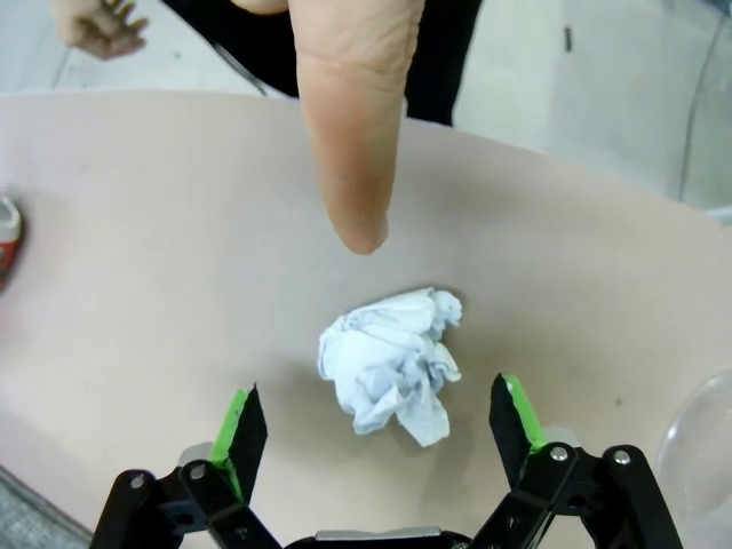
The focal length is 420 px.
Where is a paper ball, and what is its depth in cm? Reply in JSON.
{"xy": [391, 360], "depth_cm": 14.6}
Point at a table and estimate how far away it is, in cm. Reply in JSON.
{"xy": [150, 253], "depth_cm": 18.6}
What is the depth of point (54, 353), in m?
0.20
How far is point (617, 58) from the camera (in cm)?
93.3
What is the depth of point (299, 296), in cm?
17.7
